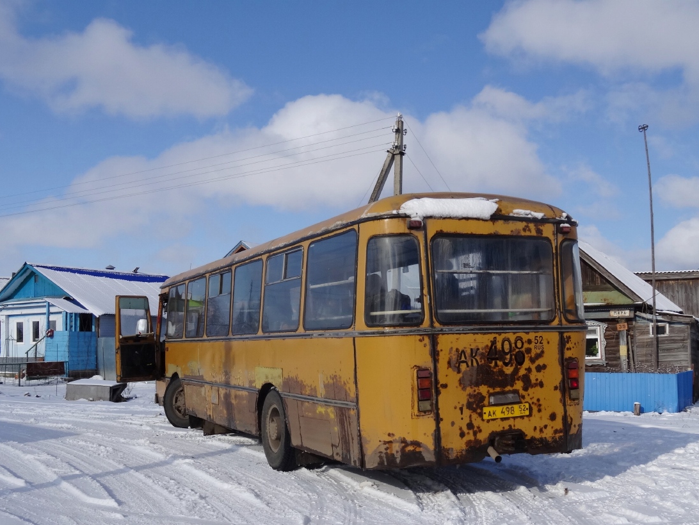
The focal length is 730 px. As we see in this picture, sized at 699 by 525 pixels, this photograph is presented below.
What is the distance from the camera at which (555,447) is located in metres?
7.28

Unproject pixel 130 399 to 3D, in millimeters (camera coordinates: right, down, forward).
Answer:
(-6547, 4105, 21960)

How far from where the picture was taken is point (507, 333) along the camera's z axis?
7162mm

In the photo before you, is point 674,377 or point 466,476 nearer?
point 466,476

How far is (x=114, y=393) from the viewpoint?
69.3ft

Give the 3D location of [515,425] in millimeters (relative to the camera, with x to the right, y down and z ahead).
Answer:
(1623, 1588, 7083)

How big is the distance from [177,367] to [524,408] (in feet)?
26.7

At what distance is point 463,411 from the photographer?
6.86 m

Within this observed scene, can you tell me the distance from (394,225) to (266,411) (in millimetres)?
3604

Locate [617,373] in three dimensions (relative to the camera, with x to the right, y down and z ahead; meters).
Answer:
(7.44, 3.08, 20.09)

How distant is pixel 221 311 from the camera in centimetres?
1133

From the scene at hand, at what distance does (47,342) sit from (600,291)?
2500cm

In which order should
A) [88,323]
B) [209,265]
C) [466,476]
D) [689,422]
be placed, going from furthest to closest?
1. [88,323]
2. [689,422]
3. [209,265]
4. [466,476]

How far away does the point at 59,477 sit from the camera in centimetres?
840

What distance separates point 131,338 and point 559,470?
30.0 ft

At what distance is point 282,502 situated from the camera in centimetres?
719

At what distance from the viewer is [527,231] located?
746 cm

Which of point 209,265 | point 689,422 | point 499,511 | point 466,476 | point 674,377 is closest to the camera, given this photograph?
point 499,511

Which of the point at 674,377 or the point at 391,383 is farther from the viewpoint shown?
the point at 674,377

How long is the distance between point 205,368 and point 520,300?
6335mm

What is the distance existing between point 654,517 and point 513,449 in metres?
1.38

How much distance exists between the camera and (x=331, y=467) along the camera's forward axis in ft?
29.9

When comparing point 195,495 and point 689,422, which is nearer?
point 195,495
